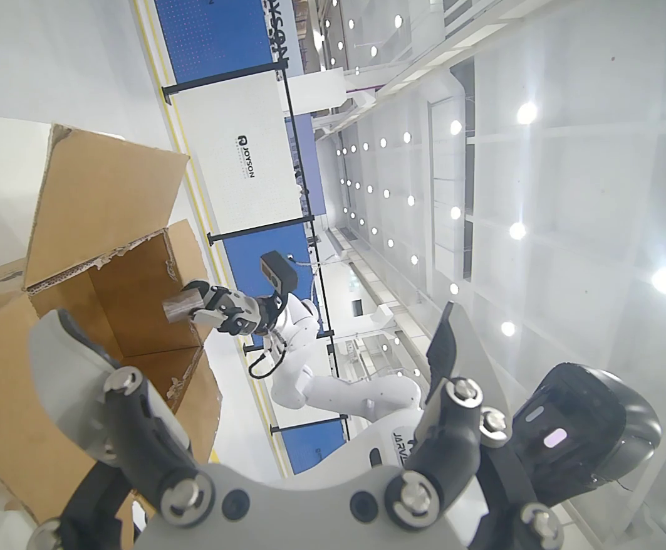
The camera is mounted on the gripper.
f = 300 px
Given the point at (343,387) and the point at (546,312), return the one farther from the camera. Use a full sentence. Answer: Of the point at (343,387) and the point at (546,312), the more remote from the camera is the point at (546,312).
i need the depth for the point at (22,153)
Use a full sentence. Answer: Seen from the camera, the point at (22,153) lies at a depth of 1.2 feet.
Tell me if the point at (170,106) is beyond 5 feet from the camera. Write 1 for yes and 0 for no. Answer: 1
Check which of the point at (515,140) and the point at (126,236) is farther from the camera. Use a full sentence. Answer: Between the point at (515,140) and the point at (126,236), the greater distance from the camera belongs to the point at (515,140).
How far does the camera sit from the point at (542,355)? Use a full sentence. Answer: The picture puts the point at (542,355) at a depth of 17.5 feet.
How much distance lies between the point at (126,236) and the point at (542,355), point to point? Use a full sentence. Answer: Taking depth into account, the point at (126,236) and the point at (542,355) are 21.3 feet apart.
